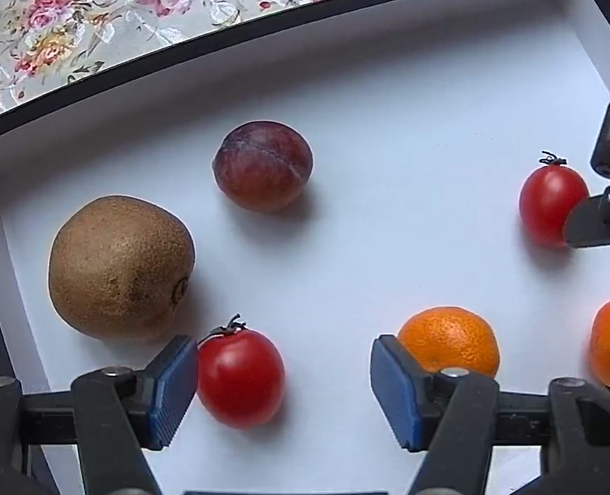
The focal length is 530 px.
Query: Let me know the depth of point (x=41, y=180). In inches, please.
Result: About 8.3 inches from the camera.
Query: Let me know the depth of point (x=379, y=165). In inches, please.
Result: About 8.9 inches from the camera.
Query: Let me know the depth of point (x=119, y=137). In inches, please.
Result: About 8.6 inches from the camera.
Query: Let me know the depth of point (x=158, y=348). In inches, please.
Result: About 8.0 inches from the camera.
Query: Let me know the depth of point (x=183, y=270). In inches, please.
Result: About 7.0 inches from the camera.
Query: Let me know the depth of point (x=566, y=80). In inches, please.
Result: About 9.7 inches from the camera.
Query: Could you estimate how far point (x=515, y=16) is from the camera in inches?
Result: Around 9.8 inches.
